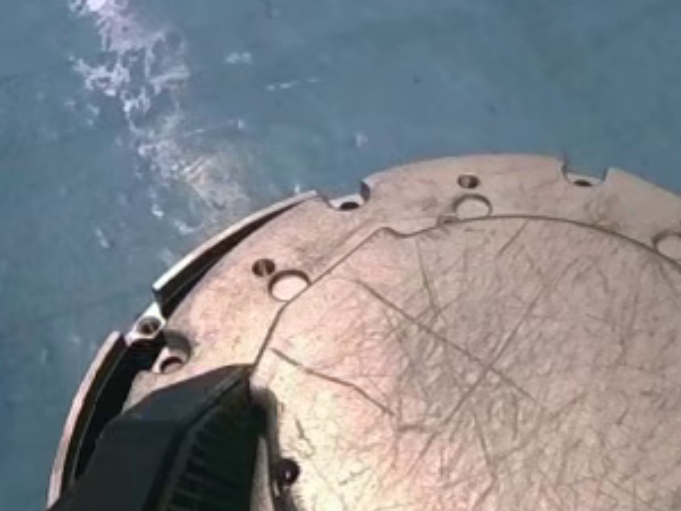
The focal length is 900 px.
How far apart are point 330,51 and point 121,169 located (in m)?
0.056

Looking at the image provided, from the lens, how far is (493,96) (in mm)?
198

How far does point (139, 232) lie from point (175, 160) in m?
0.020

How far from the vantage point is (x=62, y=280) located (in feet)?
0.573

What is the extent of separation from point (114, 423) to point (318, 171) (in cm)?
11.0

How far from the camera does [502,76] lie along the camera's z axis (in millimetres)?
202

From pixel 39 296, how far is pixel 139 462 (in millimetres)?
103

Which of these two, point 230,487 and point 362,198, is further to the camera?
point 362,198

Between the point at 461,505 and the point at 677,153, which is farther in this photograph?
the point at 677,153

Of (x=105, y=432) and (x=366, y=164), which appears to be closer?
(x=105, y=432)

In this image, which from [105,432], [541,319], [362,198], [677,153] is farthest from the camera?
[677,153]

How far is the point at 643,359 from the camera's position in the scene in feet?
0.324

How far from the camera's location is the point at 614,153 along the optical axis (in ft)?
0.605

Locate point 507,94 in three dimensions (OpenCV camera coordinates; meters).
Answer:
(0.037, -0.035, 0.198)

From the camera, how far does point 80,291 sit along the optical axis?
172 millimetres

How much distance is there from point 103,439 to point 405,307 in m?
0.040

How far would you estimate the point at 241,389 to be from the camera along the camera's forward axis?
100 millimetres

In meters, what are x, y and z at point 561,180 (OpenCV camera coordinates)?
(0.031, -0.010, 0.123)

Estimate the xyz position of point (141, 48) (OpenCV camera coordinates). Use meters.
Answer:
(-0.046, -0.048, 0.216)

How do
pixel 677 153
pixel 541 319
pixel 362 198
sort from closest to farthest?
1. pixel 541 319
2. pixel 362 198
3. pixel 677 153

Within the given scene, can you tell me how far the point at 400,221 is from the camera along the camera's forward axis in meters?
0.120

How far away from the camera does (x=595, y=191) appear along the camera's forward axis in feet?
0.397
